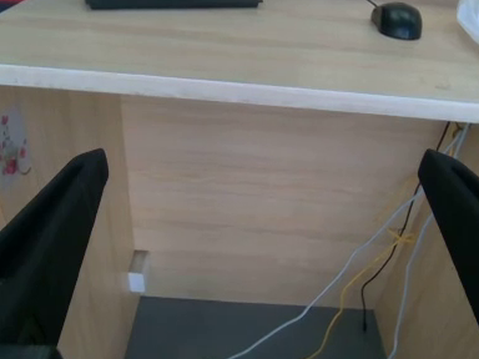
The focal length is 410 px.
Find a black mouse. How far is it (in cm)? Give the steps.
Position in the image: (396, 19)
Endpoints: (372, 21), (420, 21)
Apparent size = 420 - 372 = 48 px
True size ~ 5.5 cm
Depth = focal length * true size / apparent size = 410 * 5.5 / 48 = 47.0 cm
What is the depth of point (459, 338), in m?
0.84
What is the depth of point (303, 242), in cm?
108.7
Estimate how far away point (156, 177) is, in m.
0.96
